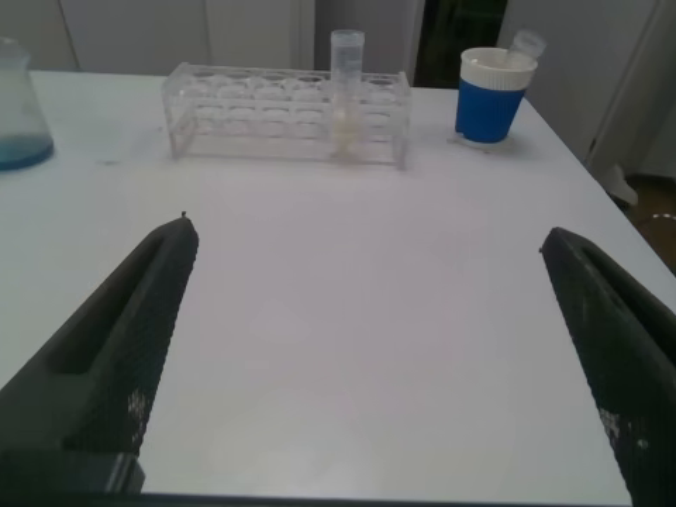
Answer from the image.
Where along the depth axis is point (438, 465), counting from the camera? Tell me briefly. Point (438, 465) lies at roughly 22.9 centimeters from the camera.
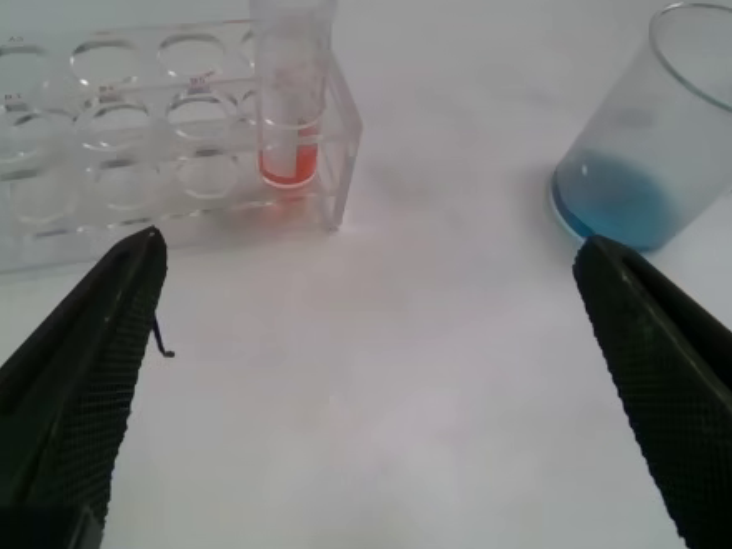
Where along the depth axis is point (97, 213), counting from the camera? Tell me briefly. Point (97, 213) lies at roughly 23.5 centimeters from the camera.
